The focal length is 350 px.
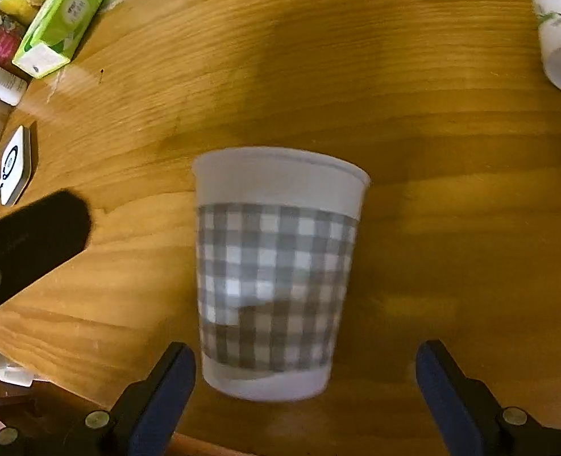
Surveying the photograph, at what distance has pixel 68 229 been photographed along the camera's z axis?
76 mm

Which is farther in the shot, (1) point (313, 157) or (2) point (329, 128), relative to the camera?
(2) point (329, 128)

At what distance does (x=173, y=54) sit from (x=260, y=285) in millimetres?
223

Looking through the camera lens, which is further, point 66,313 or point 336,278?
point 66,313

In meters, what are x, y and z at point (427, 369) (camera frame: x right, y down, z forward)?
(0.046, 0.044, 0.097)

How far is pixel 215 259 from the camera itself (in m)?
0.124

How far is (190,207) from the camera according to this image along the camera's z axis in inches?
8.00

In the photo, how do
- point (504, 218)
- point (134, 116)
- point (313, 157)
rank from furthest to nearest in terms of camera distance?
point (134, 116) → point (504, 218) → point (313, 157)

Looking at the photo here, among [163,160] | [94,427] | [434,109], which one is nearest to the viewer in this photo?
[94,427]

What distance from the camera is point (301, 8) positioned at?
0.697ft

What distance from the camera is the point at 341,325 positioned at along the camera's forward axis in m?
0.154

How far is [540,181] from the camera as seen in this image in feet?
0.432

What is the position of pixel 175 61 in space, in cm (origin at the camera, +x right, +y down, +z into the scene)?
(-8.5, -13.3, 24.8)

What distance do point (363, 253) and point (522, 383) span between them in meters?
0.097

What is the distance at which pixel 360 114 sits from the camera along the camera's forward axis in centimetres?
17.5

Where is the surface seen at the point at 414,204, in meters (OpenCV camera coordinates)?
(0.061, -0.011, 0.154)

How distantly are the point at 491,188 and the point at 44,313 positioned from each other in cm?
33.4

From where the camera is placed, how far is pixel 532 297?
0.123 meters

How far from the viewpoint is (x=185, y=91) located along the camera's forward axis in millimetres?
232

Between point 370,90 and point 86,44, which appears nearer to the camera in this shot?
point 370,90

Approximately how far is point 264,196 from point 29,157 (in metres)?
0.346

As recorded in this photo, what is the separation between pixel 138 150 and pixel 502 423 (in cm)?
25.6

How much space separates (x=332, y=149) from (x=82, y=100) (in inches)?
10.69
